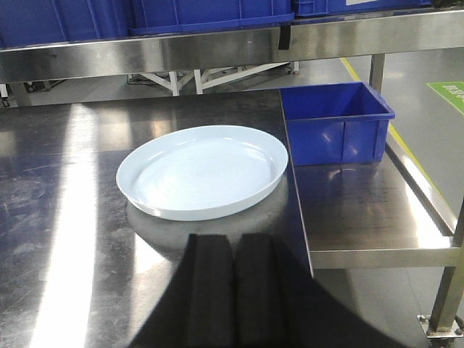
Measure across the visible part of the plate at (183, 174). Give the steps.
Actual size ≈ 17.4 cm
Edge pixels: (118, 183), (287, 162)
Apparent size = √((287 − 118)² + (183 − 162)²) = 170 px
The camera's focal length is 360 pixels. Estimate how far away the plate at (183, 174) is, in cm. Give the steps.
Distance from the camera = focal length × actual size ÷ apparent size = 360 × 17.4 ÷ 170 = 36.8 cm
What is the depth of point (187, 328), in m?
0.07
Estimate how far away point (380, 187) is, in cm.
103.3
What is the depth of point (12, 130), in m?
0.58
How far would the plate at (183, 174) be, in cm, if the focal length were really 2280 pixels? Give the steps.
Distance from the camera = focal length × actual size ÷ apparent size = 2280 × 17.4 ÷ 170 = 233.4 cm
